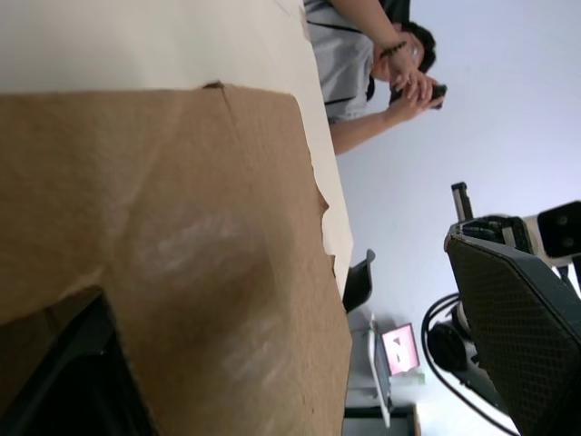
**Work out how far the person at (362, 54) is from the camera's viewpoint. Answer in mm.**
930 mm

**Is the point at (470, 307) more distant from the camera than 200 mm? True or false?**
false

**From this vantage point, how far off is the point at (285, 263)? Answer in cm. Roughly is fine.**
9 cm

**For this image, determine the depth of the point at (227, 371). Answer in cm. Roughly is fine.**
7 cm

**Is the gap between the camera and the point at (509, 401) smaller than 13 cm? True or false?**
true

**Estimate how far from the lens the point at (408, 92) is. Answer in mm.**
891 mm

